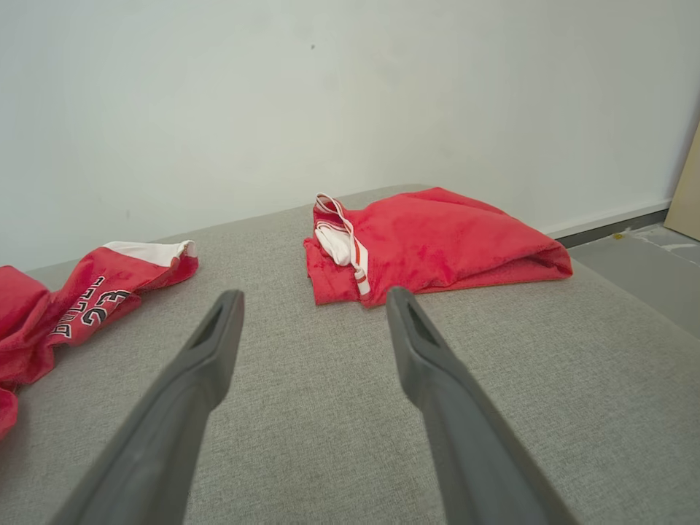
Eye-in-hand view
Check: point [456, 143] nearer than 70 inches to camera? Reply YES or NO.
YES

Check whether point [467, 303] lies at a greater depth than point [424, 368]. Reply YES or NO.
YES

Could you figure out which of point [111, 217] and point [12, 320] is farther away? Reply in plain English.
It would be point [111, 217].

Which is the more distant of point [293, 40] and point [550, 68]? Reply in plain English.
Looks like point [550, 68].

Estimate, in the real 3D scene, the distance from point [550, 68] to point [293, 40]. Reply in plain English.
I'd say 20.1 inches.

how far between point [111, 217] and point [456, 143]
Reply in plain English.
Roughly 26.7 inches in a straight line.

